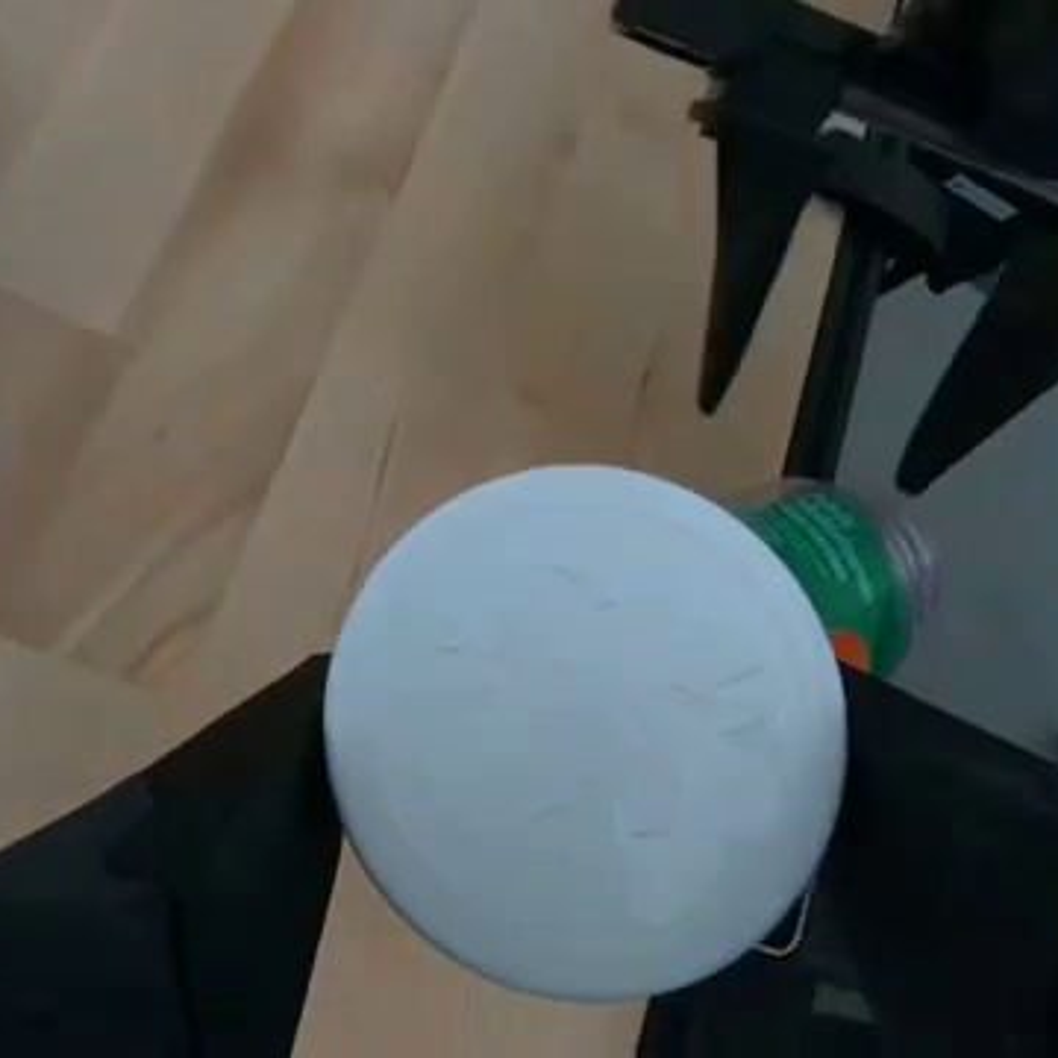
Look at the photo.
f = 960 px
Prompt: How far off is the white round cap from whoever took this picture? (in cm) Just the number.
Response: 8.6

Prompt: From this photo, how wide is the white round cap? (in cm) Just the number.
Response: 4.8

